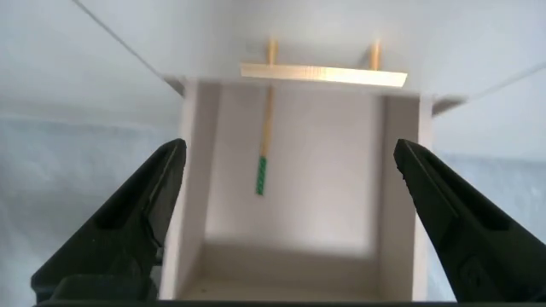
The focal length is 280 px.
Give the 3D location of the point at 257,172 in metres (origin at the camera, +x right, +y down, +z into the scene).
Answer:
(-0.029, 0.034, 0.539)

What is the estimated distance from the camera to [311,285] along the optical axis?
51.6cm

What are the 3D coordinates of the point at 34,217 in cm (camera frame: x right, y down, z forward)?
(-79.6, 21.0, 92.6)

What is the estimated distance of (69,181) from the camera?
92.7 cm

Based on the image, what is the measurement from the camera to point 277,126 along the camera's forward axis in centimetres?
53.7

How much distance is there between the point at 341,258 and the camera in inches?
20.27

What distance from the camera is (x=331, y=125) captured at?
533mm

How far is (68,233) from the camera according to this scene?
0.914 m

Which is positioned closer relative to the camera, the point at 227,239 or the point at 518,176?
the point at 227,239

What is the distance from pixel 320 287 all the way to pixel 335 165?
229mm

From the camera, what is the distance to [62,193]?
3.038 feet

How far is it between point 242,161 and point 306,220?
0.165m

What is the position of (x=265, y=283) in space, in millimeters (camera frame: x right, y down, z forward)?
(-12, 241, 523)

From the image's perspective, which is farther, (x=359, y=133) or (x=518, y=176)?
(x=518, y=176)

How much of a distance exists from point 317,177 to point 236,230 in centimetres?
18.4

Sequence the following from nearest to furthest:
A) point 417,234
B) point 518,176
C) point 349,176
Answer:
point 417,234, point 349,176, point 518,176

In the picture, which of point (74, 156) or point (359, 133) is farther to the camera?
point (74, 156)

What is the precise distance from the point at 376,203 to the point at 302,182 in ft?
0.465

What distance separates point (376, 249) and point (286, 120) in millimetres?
290

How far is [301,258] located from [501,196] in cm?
72.2

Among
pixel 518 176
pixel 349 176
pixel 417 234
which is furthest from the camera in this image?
pixel 518 176

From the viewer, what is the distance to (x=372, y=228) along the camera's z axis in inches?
20.22

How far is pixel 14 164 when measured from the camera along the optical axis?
94.3 centimetres
